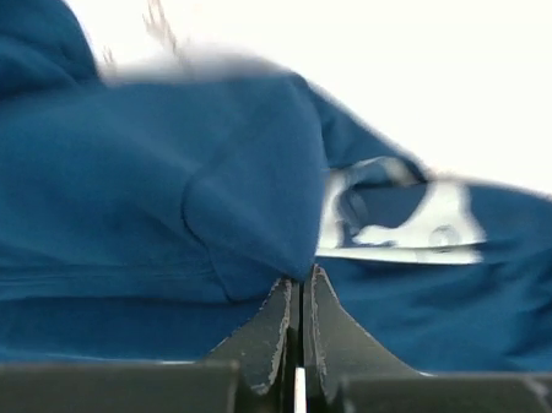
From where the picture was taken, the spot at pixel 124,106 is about 22.5 cm away.
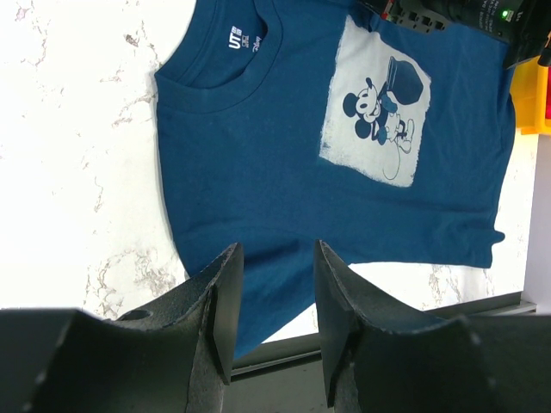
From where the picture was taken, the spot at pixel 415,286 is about 51.3 cm away.
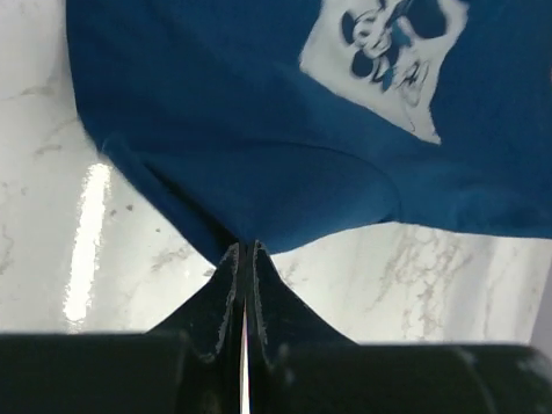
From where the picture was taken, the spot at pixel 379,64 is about 40.9 cm away.
